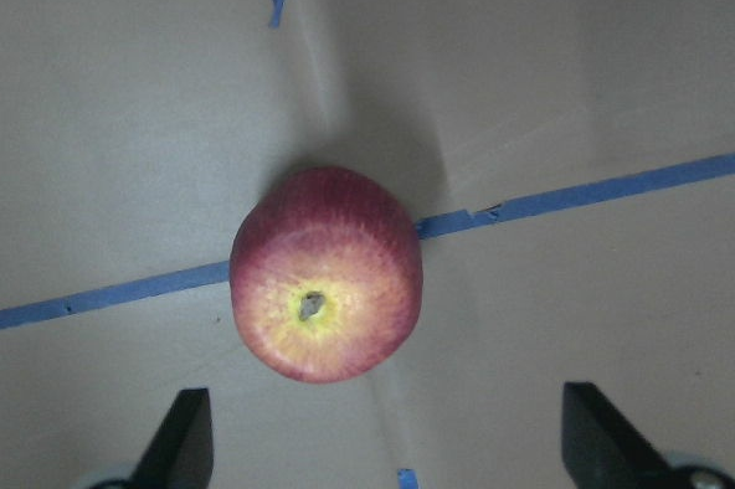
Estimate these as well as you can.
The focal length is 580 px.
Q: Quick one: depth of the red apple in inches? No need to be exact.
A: About 8 in
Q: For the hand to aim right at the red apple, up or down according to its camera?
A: Up
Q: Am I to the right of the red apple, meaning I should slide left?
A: Yep
